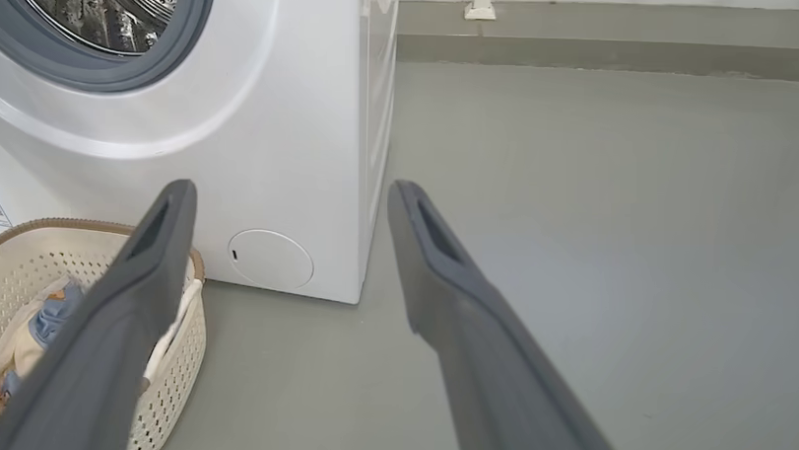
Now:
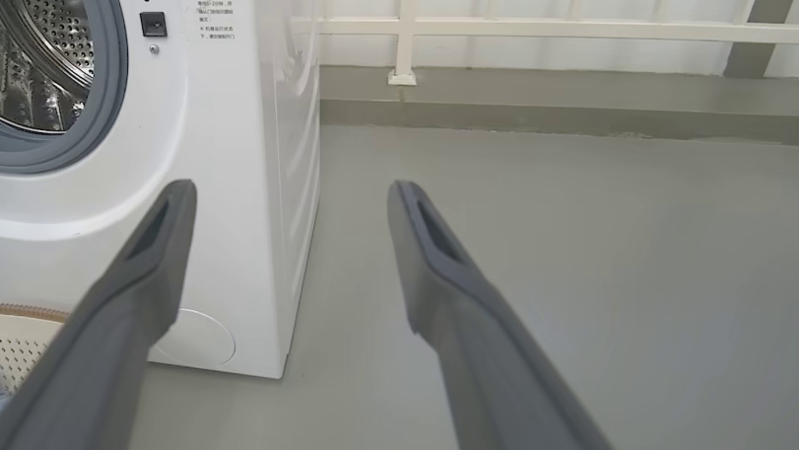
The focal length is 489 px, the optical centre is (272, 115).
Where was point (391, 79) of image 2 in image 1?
[468, 13]
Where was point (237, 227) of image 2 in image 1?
[326, 146]
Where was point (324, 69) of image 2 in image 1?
[399, 2]
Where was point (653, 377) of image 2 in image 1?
[761, 322]
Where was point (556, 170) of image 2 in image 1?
[651, 110]
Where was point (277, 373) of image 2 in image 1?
[354, 298]
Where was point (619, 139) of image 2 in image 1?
[723, 79]
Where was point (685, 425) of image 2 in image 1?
[795, 372]
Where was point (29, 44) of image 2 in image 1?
out of view
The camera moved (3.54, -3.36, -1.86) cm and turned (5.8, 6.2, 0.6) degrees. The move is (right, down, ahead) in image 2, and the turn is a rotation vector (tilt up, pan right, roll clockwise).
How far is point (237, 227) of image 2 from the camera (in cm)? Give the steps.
Match in image 1: (326, 146)
Lens distortion: small
Corrected for the turn = (326, 146) rotated by (-5.8, -6.2, -0.6) degrees = (274, 196)
Disparity in x = 274 - 237 = 37 px
Pixels from centre = 274 - 272 = 2 px
Depth = (focal length × move right - pixels from centre × move ahead) / disparity = (489 × 3.54 - 2 × (-1.86)) / 37 = (1731.06 - (-3.72)) / 37 = 1734.78 / 37 = 46.9 cm
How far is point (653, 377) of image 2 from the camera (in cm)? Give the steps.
Match in image 1: (761, 322)
Lens distortion: too large to triangulate
Depth ≈ 57.2 cm
